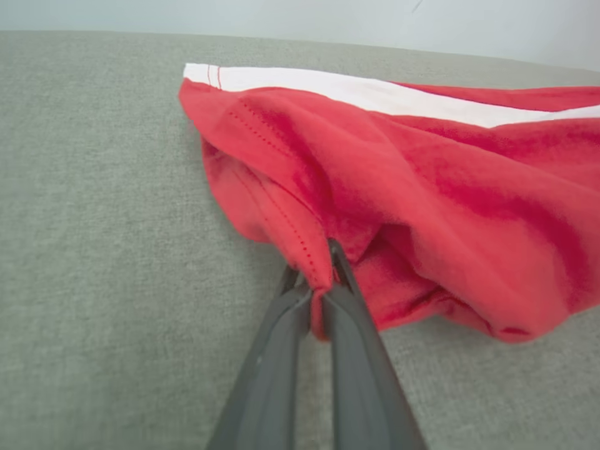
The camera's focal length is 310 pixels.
The distance from the camera to point column 136, row 214 is 12.5 centimeters.
The image puts point column 242, row 317 at a depth of 10.8 centimeters.
Point column 60, row 275 sits 10.8 centimeters from the camera.
